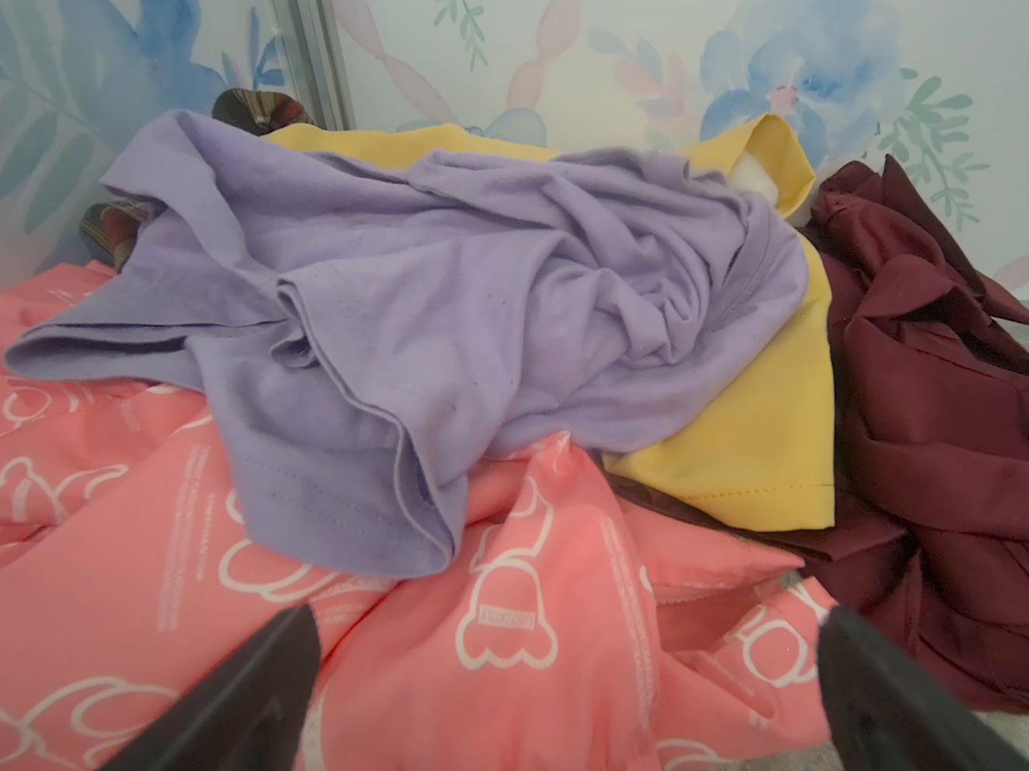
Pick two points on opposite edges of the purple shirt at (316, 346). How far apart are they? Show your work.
Physical span ≈ 27.0 cm
Opposite edges: (43, 323), (730, 383)
Span in pixels = √((730 − 43)² + (383 − 323)²) = 690 px
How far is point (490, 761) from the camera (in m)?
0.131
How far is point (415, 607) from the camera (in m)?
0.156
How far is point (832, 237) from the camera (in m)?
0.388
